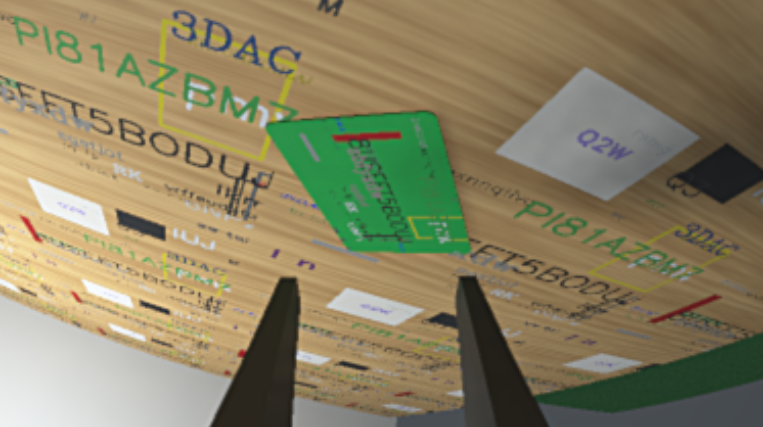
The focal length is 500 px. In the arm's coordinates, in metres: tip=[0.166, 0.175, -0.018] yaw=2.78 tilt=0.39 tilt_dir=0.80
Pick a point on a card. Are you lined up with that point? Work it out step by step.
Card: pixel (377, 180)
Where the gripper would land: (395, 189)
Gap right in the image ≈ -0.006 m
Gap up in the image ≈ 0.003 m
Image right, in the arm's axes = (cos(yaw), sin(yaw)) = (cos(2.78), sin(2.78)) = (-0.935, 0.354)
Image up, in the arm's axes = (-sin(yaw), cos(yaw)) = (-0.354, -0.935)
Move = gap right × image right + gap up × image up = -0.006 × (-0.935, 0.354) + 0.003 × (-0.354, -0.935) = (0.005, -0.005) m
Target = tip + move = (0.166, 0.175) + (0.005, -0.005) = (0.171, 0.170) m
Length of the move = √(0.005² + (-0.005)²) = 0.007 m
Lined up (within 0.02 m)? 0.007 < 0.02, so yes
